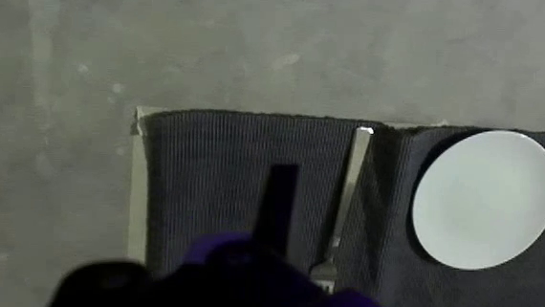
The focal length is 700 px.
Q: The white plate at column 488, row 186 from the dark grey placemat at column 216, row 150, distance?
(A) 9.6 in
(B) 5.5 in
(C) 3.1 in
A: (A) 9.6 in
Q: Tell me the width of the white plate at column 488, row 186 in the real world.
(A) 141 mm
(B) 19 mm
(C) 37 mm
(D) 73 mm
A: (A) 141 mm
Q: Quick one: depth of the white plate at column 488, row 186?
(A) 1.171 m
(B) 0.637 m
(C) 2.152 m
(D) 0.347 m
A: (B) 0.637 m
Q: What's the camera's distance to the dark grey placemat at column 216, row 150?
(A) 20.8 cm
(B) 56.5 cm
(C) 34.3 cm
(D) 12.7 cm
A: (B) 56.5 cm
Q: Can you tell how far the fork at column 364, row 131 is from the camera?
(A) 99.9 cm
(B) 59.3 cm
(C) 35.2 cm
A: (B) 59.3 cm
